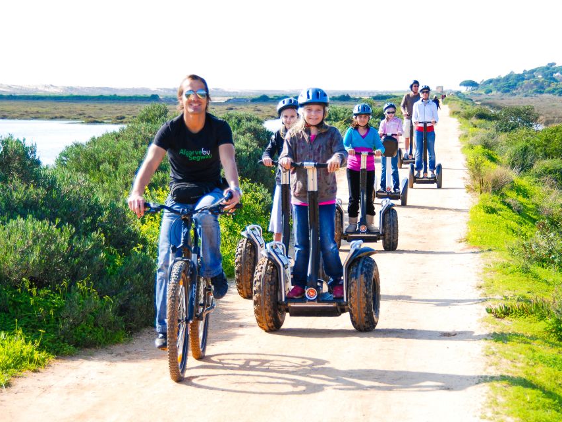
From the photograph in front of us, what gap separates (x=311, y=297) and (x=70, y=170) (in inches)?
419

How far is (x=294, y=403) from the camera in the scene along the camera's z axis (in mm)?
5222

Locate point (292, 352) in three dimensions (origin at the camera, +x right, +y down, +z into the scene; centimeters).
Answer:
(10, 123, 641)

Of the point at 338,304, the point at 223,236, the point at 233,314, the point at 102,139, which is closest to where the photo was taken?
the point at 338,304

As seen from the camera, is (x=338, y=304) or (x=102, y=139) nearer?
(x=338, y=304)

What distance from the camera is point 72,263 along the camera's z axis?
23.9ft

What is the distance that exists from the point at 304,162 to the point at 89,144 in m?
14.1

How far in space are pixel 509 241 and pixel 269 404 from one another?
8.08 metres

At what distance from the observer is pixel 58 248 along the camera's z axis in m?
7.19

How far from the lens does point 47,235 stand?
7.24m

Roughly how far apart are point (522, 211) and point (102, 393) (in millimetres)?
13185

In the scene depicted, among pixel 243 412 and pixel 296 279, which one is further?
pixel 296 279

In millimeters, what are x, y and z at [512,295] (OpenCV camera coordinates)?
(2702, 979, 8570)

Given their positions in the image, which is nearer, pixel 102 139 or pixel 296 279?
pixel 296 279

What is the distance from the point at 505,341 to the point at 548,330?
2.51 feet

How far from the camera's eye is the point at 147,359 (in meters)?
6.41

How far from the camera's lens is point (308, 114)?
677cm

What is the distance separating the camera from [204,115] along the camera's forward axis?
581 centimetres

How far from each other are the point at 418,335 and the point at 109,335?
2888mm

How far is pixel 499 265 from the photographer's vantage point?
1013 centimetres

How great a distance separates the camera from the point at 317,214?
6602mm

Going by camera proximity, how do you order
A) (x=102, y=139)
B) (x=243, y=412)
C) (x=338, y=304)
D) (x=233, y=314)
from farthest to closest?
(x=102, y=139)
(x=233, y=314)
(x=338, y=304)
(x=243, y=412)

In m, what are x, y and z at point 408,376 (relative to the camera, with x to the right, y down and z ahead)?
(1.01, 1.30, 5.79)
